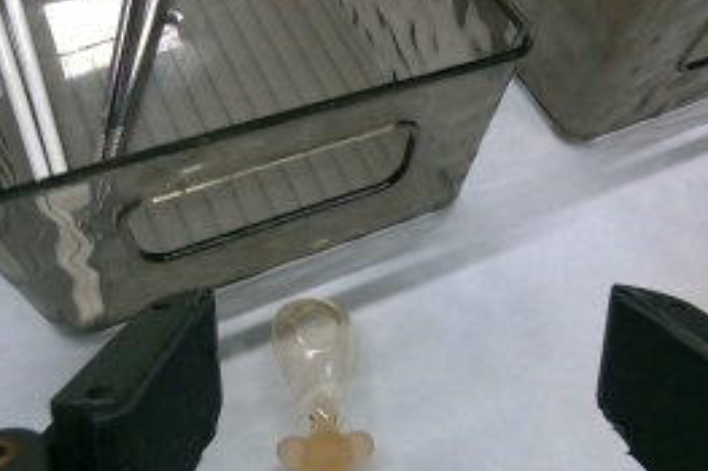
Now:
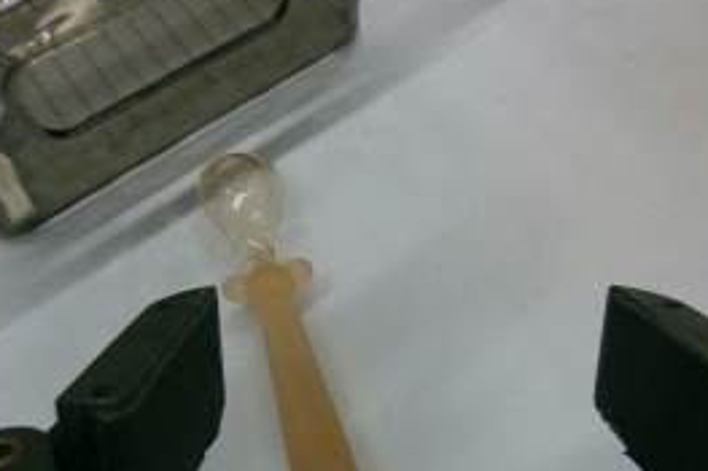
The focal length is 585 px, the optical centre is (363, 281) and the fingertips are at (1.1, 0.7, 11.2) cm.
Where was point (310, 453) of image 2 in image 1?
out of view
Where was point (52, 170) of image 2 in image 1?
[133, 284]
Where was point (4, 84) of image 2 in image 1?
[120, 215]
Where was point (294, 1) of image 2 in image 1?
[410, 170]
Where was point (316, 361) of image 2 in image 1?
out of view
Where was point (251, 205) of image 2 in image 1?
[322, 360]
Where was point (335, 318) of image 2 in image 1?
out of view
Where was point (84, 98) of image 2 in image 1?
[188, 231]
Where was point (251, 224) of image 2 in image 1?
[317, 375]
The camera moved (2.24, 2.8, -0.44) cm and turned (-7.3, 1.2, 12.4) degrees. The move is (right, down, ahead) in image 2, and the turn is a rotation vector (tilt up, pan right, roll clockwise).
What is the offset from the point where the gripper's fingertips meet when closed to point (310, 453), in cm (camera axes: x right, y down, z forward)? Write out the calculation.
In image 1: out of view, so can't triangulate
Depth ~ 15.7 cm
Right of the camera = (x - centre x) * depth / focal length = (310 - 363) * 15.7 / 585 = -1.4 cm
Down from the camera = (y - centre y) * depth / focal length = (453 - 281) * 15.7 / 585 = 4.6 cm
Offset = (right, down, depth) - fingertips = (-1.4, 4.6, 15.7) - (1.1, 0.7, 11.2) = (-2.5, 3.9, 4.5) cm
Between the fingers? no
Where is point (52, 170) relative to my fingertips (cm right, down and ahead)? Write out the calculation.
In image 1: (133, 284)
Lens distortion: small
Corrected for the turn = (133, 284) rotated by (7.3, -1.2, -12.4) degrees = (116, 261)
Disparity in y = 261 - 170 = 91 px
Pixels from centre = 261 - 281 = -20 px
Depth = (focal length * move down - pixels from centre * move ahead) / disparity = (585 * 2.8 - (-20) * (-0.44)) / 91 = (1638 - 8.8) / 91 = 1629.2 / 91 = 17.9 cm
Right of the camera = (x - centre x) * depth / focal length = (52 - 363) * 17.9 / 585 = -9.5 cm
Down from the camera = (y - centre y) * depth / focal length = (170 - 281) * 17.9 / 585 = -3.4 cm
Offset = (right, down, depth) - fingertips = (-9.5, -3.4, 17.9) - (1.1, 0.7, 11.2) = (-10.6, -4.1, 6.7) cm
Between the fingers? no
